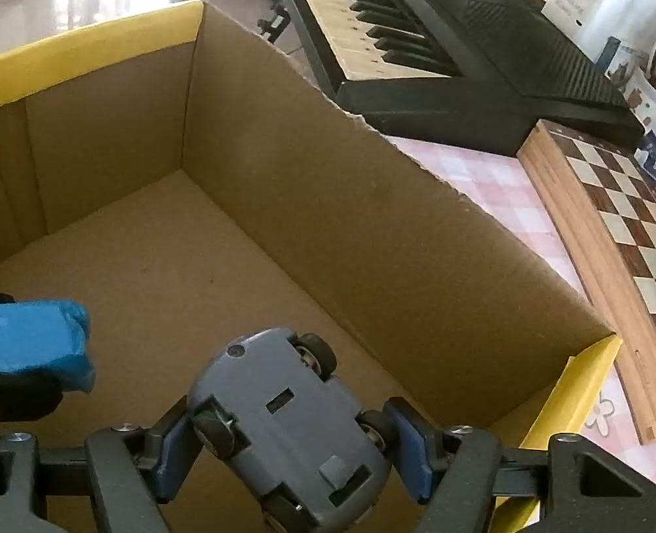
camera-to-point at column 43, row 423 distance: 7.4 inches
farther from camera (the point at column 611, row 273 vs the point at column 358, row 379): the point at column 611, row 273
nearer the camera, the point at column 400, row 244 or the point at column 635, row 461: the point at column 400, row 244
